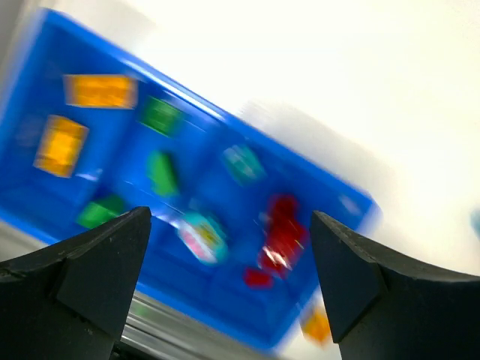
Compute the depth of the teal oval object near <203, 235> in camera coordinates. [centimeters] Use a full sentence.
The estimated depth of the teal oval object near <203, 235> from the camera is 33.3 cm.
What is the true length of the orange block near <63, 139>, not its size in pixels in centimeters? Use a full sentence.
Judging from the image, the orange block near <63, 139> is about 6.5 cm long.
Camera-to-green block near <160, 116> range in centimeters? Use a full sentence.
The distance from the camera to the green block near <160, 116> is 32.1 cm.
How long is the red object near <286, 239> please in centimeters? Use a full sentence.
The true length of the red object near <286, 239>, not its pixel size, is 8.7 cm.
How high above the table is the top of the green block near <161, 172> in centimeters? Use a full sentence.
The top of the green block near <161, 172> is 4.0 cm above the table.
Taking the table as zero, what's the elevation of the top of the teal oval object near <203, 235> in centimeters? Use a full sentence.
The top of the teal oval object near <203, 235> is 4.2 cm above the table.
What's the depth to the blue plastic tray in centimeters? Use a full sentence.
The camera's distance to the blue plastic tray comes out to 32.1 cm.
